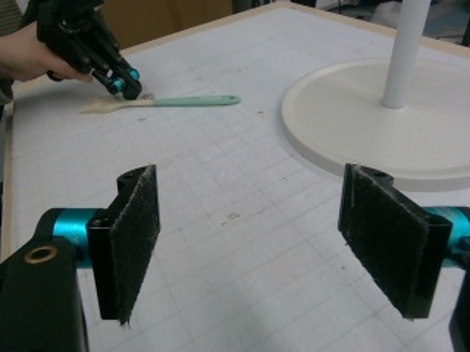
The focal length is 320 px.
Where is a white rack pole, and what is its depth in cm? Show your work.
Location: (401, 49)
Edge pixels: (392, 50), (416, 56)
Size in pixels = sqrt((416 - 392)**2 + (56 - 50)**2) = 25 px
Actual size ~ 2.0 cm
Depth = focal length * actual size / size in pixels = 320 * 2.0 / 25 = 25.6 cm
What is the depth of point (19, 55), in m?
0.379
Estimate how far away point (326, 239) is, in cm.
21.4
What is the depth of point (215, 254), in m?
0.219
